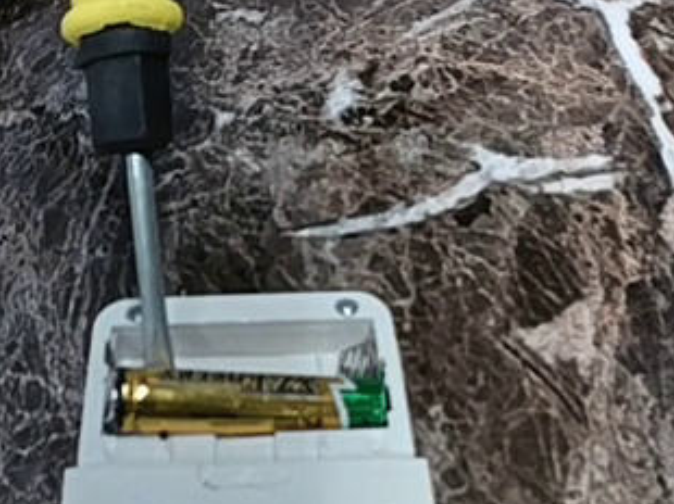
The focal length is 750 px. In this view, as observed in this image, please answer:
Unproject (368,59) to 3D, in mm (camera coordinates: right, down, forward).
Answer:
(8, -48, 182)

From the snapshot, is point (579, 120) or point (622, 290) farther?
point (579, 120)

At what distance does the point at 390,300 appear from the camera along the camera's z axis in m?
0.150

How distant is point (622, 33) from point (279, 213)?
0.304 ft

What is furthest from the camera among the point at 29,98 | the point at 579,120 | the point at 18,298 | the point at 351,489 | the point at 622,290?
the point at 29,98

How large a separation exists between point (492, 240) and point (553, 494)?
0.171 ft

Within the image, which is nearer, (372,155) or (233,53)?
(372,155)

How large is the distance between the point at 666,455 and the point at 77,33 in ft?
0.393

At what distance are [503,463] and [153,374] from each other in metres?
0.064

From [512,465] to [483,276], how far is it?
3.8 centimetres

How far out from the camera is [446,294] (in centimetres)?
14.7

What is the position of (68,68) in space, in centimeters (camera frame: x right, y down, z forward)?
(-8.2, -5.9, 21.9)

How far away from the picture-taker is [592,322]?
0.136 meters

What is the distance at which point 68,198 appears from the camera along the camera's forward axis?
191mm

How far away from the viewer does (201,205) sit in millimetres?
175

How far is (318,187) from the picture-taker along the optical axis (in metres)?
0.168

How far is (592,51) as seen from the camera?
0.165 meters

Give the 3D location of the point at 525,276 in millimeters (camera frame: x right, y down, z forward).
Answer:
(37, 4, 144)

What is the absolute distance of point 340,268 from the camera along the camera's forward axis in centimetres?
15.6

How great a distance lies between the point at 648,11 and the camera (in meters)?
0.166

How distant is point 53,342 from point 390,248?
0.273ft

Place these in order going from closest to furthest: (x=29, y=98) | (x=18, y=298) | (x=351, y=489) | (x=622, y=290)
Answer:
(x=351, y=489)
(x=622, y=290)
(x=18, y=298)
(x=29, y=98)

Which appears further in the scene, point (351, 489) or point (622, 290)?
point (622, 290)
